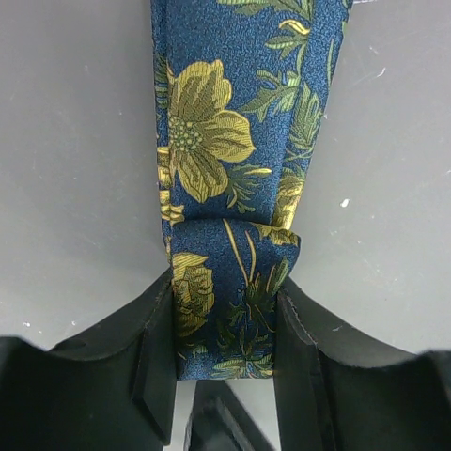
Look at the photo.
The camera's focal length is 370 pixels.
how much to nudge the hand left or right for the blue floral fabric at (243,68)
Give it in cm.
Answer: Right by 0.4 cm.
